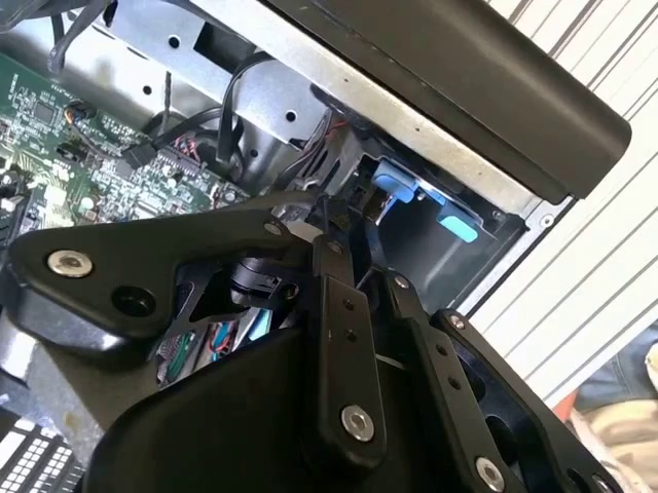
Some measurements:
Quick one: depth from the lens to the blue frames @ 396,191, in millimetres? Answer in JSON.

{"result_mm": 155}

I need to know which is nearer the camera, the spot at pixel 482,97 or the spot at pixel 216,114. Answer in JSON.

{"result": "spot at pixel 482,97"}

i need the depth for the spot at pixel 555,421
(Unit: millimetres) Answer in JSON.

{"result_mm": 91}

